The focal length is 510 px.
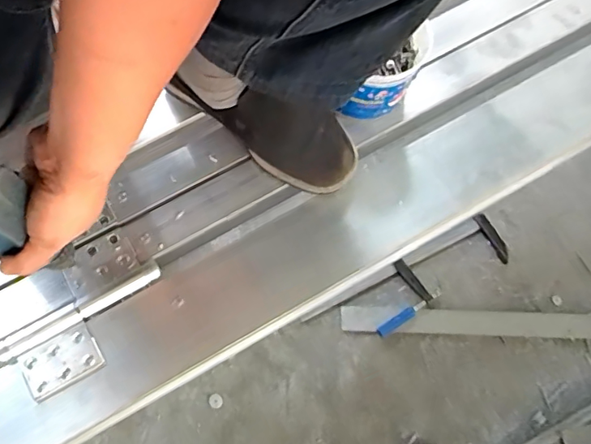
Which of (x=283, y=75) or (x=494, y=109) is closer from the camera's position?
(x=283, y=75)

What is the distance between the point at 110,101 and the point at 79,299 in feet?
0.947

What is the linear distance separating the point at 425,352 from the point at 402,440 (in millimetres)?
186

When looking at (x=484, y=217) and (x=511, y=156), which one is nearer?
(x=511, y=156)

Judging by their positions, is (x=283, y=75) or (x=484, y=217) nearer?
(x=283, y=75)

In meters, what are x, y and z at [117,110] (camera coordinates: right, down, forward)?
(-0.113, -0.070, 0.311)

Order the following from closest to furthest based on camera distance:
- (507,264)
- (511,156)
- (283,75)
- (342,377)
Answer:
(283,75), (511,156), (342,377), (507,264)

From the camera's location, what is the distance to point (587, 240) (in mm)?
1243

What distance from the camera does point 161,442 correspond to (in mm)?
973

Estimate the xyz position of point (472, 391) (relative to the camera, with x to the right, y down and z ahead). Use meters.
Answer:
(0.359, 0.353, 1.091)

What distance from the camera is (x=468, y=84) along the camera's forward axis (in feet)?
2.242

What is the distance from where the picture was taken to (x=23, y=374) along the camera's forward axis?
1.604 ft

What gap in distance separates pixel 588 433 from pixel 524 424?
0.127 m

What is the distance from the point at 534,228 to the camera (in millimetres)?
1224

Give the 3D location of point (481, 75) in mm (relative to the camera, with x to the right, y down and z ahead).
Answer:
(231, -185, 693)

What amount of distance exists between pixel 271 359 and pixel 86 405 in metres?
0.605

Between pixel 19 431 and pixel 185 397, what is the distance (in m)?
0.561

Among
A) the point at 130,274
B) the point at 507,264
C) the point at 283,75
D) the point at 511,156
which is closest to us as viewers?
the point at 283,75

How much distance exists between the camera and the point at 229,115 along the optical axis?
55.4cm

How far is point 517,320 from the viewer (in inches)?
45.44

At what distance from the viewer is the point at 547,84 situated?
2.342 ft

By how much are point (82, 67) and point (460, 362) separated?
1.022 metres

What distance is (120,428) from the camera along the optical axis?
960 mm
